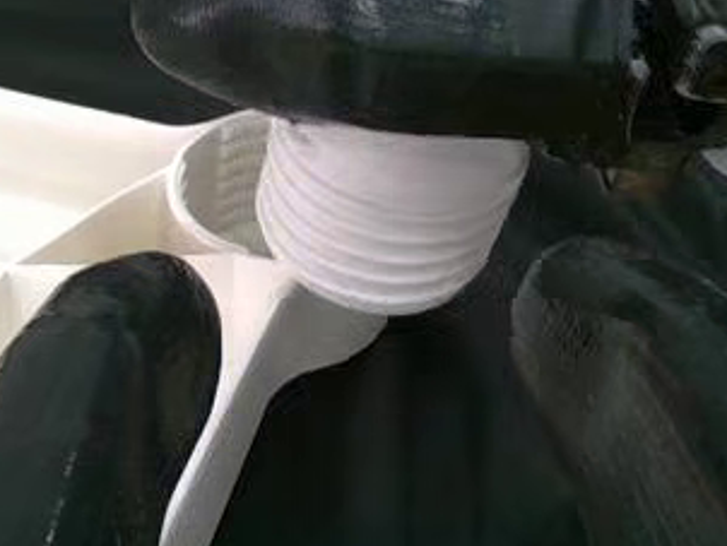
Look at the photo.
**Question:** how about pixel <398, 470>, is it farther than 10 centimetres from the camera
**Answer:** yep

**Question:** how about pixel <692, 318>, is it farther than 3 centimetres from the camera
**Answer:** yep

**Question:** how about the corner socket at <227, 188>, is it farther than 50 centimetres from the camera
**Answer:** nope

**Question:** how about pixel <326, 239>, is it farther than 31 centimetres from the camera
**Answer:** nope

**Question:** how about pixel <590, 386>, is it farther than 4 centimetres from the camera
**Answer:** yep

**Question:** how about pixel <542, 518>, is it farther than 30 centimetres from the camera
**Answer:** nope

